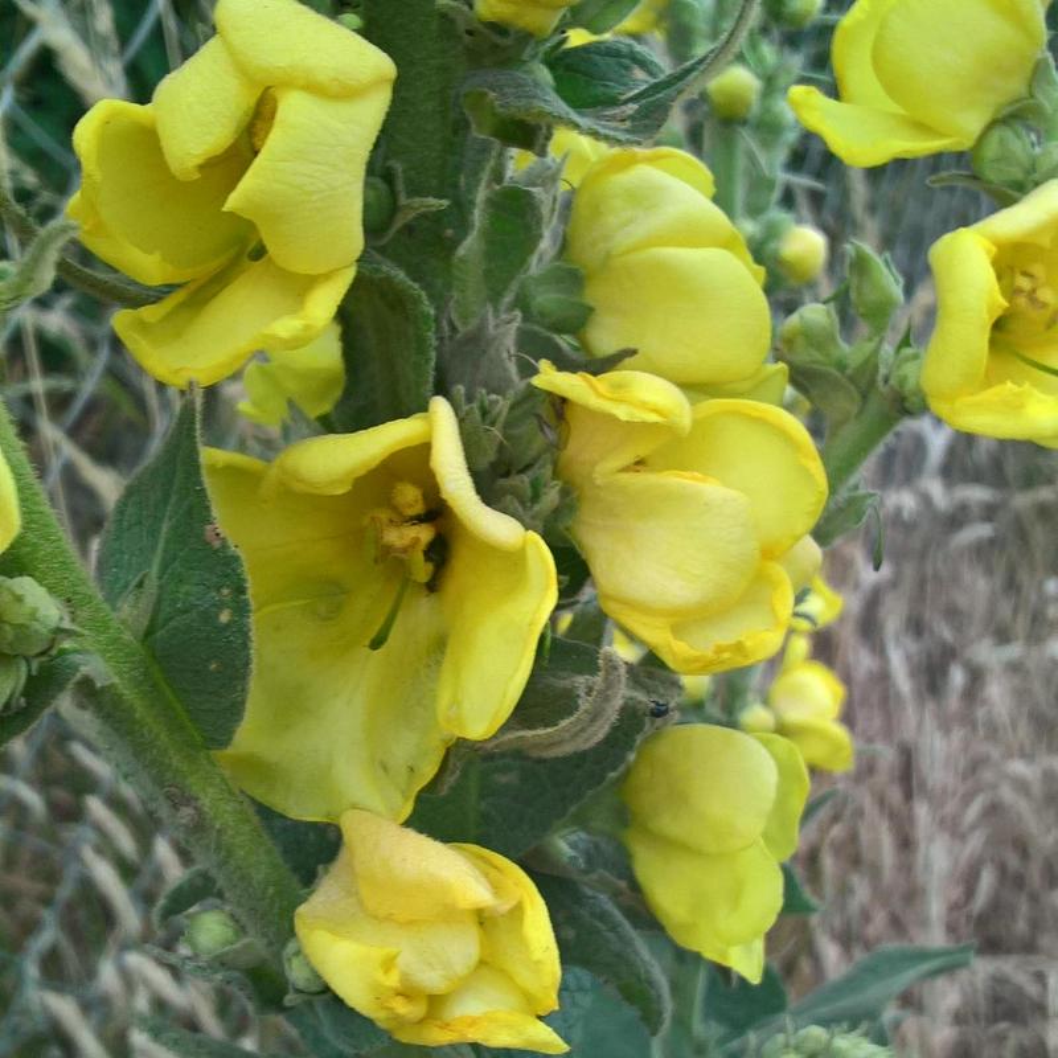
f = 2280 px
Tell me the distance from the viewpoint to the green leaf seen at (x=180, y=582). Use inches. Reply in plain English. From the viewpoint of this photo, the green leaf seen at (x=180, y=582) is 9.0 inches away.
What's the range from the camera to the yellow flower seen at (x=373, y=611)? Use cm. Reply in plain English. From the lens, the yellow flower seen at (x=373, y=611) is about 24.3 centimeters away.
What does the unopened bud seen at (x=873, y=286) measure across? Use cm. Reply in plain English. The physical width of the unopened bud seen at (x=873, y=286) comes out to 0.6 centimeters.
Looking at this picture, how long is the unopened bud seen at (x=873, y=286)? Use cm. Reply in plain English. The object referred to as the unopened bud seen at (x=873, y=286) is roughly 1.1 centimeters long.
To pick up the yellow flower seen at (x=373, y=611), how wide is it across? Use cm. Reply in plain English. Width-wise, the yellow flower seen at (x=373, y=611) comes in at 3.9 centimeters.
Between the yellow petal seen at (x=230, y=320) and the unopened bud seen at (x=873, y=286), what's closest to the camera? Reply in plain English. Of the unopened bud seen at (x=873, y=286) and the yellow petal seen at (x=230, y=320), the one nearer the lens is the yellow petal.
